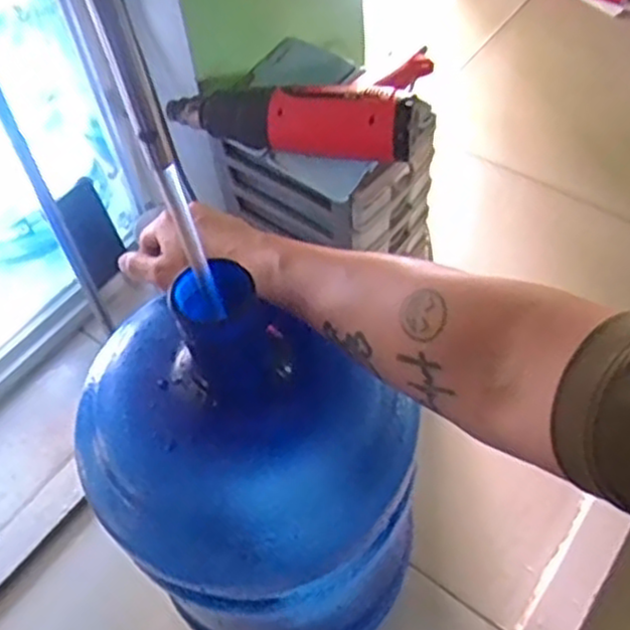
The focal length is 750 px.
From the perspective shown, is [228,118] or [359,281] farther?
[228,118]

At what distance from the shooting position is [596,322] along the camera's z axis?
1.092ft

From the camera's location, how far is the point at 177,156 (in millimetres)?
922

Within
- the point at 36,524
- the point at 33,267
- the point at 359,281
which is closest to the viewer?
the point at 359,281

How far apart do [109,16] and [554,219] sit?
713mm

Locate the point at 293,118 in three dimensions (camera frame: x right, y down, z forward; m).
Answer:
(-0.021, -0.198, 0.746)

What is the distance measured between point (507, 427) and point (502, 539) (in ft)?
1.795

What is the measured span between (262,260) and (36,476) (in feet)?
1.836

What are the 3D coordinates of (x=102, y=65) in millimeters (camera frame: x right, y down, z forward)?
(-249, -292, 872)

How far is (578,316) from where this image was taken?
0.337 m

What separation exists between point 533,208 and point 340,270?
789 mm

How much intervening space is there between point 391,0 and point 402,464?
1287 millimetres

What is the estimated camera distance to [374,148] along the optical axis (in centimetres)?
73.4

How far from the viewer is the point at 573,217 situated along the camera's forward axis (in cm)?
114.4

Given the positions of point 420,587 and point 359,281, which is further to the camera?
point 420,587

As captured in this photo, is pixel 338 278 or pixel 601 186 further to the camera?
pixel 601 186

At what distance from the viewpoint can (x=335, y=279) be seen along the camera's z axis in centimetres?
45.6

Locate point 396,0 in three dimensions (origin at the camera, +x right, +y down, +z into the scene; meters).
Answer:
(0.174, -0.674, 1.575)

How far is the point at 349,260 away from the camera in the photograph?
46.5 centimetres

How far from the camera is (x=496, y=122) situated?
133.7 centimetres

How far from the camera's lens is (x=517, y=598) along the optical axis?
829 mm

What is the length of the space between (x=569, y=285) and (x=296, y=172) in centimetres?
58.9

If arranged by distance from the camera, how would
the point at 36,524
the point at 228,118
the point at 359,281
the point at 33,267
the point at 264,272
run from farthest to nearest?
the point at 33,267 > the point at 36,524 > the point at 228,118 > the point at 264,272 > the point at 359,281
